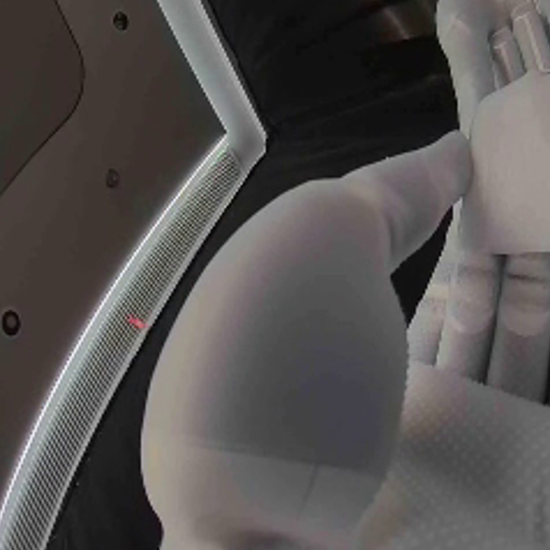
distant one of point (394, 123), point (112, 206) ... point (112, 206)
point (142, 262) z distance from camera ... 1.30 m
lens-to-point (343, 105) distance ... 1.29 m
viewer distance to point (405, 137) ... 0.91 m
point (119, 107) camera depth ... 1.18 m
camera-to-point (146, 366) distance ... 1.18 m
